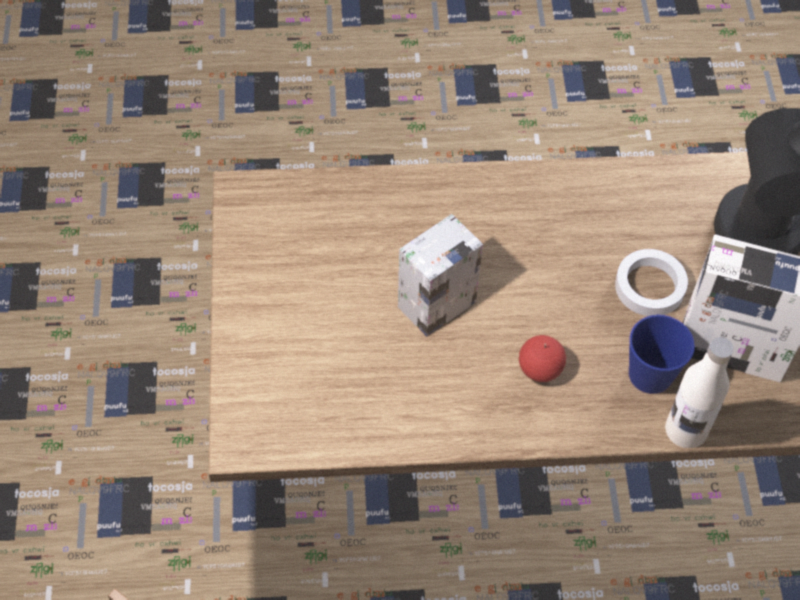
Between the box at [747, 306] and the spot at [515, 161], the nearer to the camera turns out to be the box at [747, 306].
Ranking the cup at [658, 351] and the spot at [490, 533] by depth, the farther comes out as the spot at [490, 533].
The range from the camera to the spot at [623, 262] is 207 centimeters.
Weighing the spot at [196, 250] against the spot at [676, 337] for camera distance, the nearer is the spot at [676, 337].
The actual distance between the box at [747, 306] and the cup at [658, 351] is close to 18 centimeters.
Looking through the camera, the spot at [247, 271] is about 208 centimeters away.
